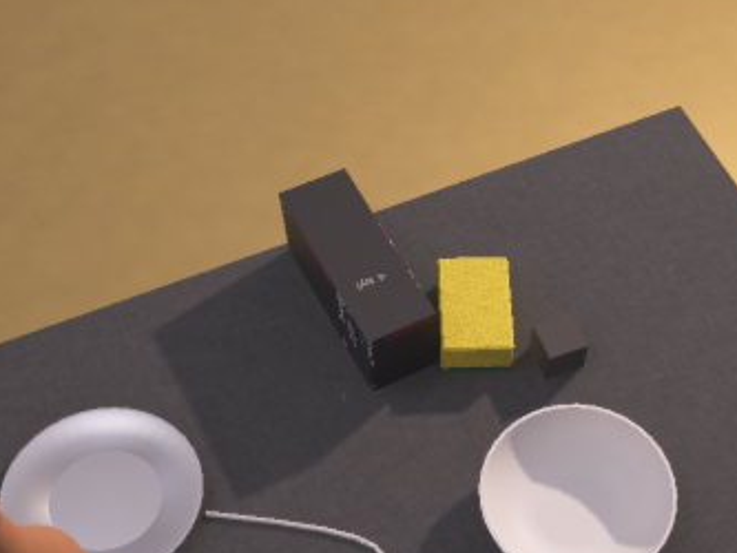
Please compare pixel column 702, row 107 and the bowl located at column 578, row 494 and say which is nearer to the camera.
bowl located at column 578, row 494
Please compare the plate located at column 109, row 487 and pixel column 317, row 136 and say which is nearer to the camera.
plate located at column 109, row 487
Please compare pixel column 665, row 100 and pixel column 530, row 200 and say which is nearer to the camera.
pixel column 530, row 200
Tell me the distance between the bowl located at column 578, row 494 and pixel column 507, row 489. Answer in centimetres.
6.4
